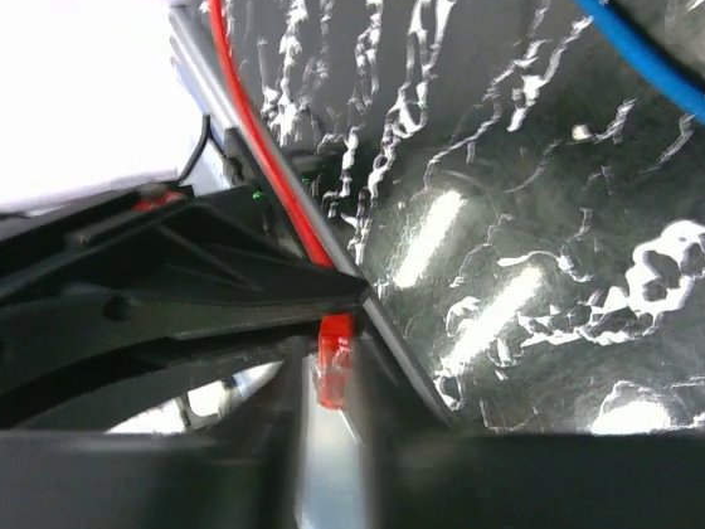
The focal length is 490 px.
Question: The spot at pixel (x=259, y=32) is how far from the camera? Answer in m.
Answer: 0.424

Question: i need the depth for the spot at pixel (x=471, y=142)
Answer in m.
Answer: 0.256

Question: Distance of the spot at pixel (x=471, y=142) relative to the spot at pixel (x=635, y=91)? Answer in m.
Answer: 0.085

